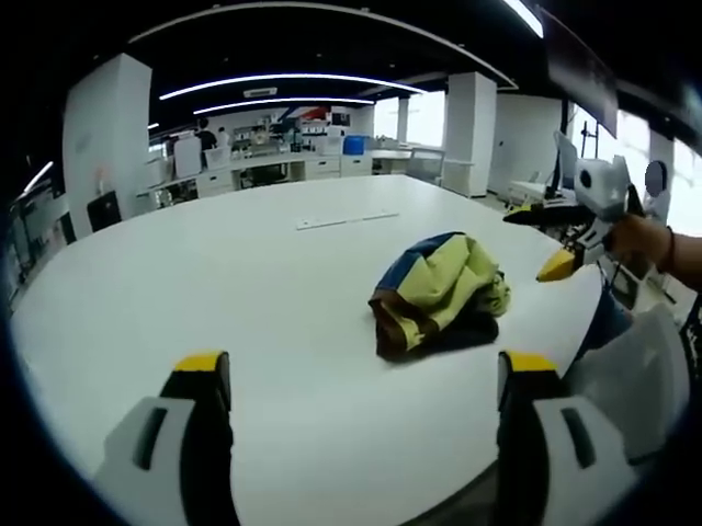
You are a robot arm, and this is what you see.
Depth estimate for the spot at <385, 117>, please. Answer in feet. Leave out the unit. 20
Give the depth of the spot at <506, 157> relative to the camera. Answer in feet. Leave out the unit. 13
Estimate the distance from the camera to the spot at <453, 290>. Answer in feet. Leave out the unit. 1
Distance of the spot at <519, 147> from the lens? Answer in feet. Leave out the unit. 12
